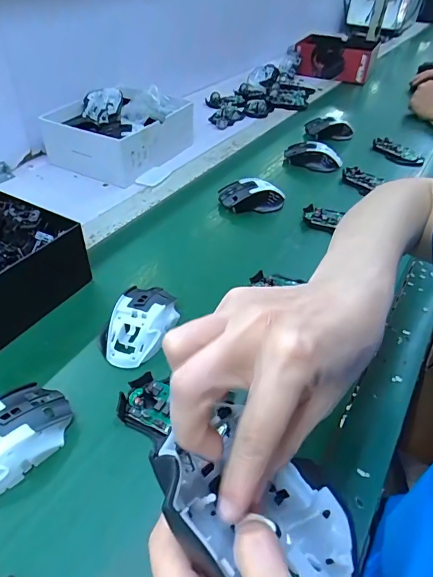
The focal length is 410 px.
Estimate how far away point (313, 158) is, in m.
0.801
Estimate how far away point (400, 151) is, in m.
0.861
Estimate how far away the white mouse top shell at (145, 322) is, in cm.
46.7
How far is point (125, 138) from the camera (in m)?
0.779
